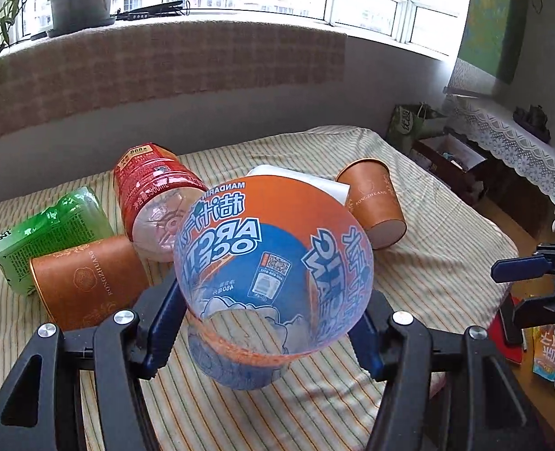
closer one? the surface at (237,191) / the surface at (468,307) The surface at (237,191).
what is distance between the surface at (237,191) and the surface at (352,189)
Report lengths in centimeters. 22 cm.
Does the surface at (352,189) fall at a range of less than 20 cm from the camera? No.
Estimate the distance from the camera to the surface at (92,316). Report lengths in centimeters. 16 cm.
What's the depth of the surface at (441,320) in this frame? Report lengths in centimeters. 23 cm.
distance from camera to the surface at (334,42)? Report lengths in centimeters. 50 cm.
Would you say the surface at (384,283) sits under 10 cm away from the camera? No.
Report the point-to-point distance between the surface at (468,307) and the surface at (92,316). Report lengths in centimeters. 34 cm.
